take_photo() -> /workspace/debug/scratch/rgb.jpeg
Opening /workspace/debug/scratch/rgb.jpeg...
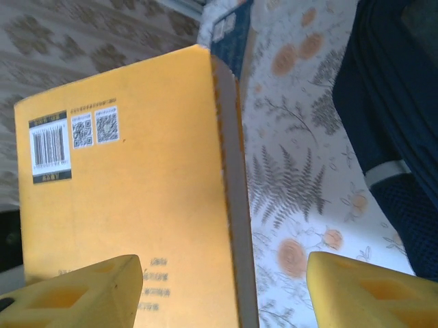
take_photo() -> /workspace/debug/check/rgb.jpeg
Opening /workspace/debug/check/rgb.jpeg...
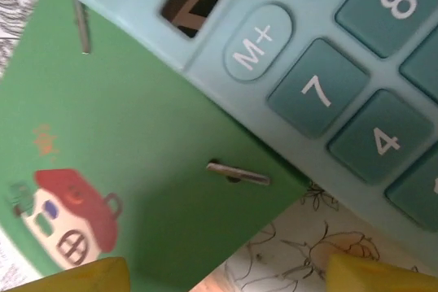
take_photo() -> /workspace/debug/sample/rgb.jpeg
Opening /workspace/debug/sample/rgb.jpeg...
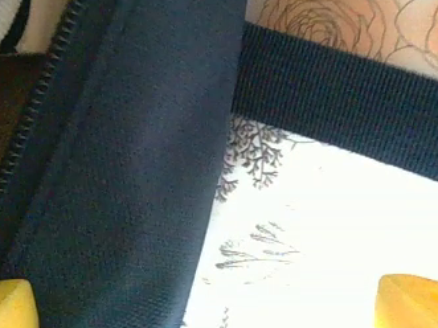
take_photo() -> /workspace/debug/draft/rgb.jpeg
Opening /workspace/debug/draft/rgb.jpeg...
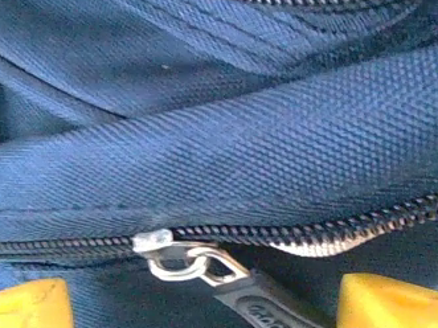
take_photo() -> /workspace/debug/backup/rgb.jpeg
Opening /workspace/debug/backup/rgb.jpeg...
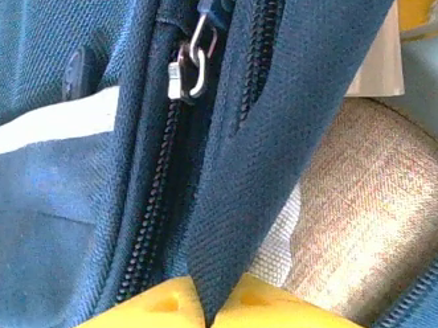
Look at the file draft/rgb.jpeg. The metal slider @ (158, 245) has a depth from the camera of 3.5 in.
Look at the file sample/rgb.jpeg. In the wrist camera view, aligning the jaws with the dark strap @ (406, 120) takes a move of 2.0 in to the right and 0.5 in up.
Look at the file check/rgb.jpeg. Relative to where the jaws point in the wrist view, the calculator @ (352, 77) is 2.3 in up.
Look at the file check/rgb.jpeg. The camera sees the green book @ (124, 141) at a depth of 3.6 in.
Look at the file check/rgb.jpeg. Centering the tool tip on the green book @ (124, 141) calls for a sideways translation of 1.1 in to the left.
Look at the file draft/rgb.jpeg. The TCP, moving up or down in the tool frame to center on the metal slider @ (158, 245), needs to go 0.5 in up.
